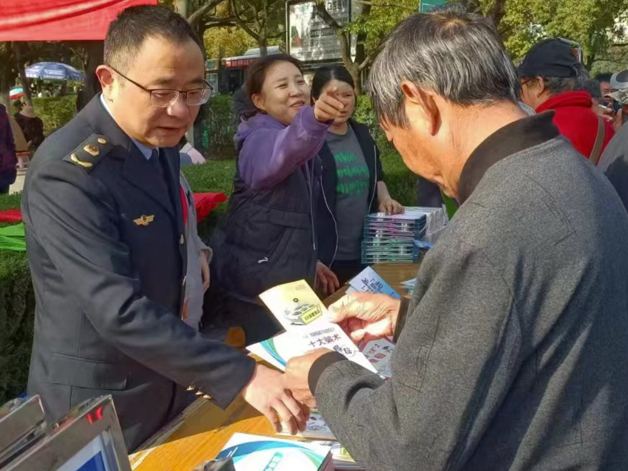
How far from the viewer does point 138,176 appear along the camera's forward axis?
193cm

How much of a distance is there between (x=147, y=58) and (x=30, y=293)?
202 cm

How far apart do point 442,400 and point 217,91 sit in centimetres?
2295

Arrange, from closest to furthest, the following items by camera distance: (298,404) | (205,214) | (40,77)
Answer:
(298,404)
(205,214)
(40,77)

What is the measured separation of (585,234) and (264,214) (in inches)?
85.0

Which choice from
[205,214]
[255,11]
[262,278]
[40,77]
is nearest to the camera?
[262,278]

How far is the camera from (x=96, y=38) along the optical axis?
4.14m

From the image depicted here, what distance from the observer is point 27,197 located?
5.99ft

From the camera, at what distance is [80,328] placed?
1.83m

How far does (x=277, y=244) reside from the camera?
3154 mm

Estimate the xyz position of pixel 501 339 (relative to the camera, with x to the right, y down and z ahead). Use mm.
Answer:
(288, 159, 1030)

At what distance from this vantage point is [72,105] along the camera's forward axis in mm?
25523

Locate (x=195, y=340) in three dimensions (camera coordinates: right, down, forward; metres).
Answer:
(-0.32, 0.28, 1.82)

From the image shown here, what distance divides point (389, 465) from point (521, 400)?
256 millimetres

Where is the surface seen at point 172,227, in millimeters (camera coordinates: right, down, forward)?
(-425, -25, 2007)

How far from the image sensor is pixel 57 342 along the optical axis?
186 centimetres

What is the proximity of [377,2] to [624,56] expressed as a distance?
2496 cm

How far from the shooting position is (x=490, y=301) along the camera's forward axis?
103 cm

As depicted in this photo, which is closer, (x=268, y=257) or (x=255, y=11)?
(x=268, y=257)

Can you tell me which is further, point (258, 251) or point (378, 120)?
point (258, 251)

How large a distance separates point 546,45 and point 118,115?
2.78 metres

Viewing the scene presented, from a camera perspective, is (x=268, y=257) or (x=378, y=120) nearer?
(x=378, y=120)

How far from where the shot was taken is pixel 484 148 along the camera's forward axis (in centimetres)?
119
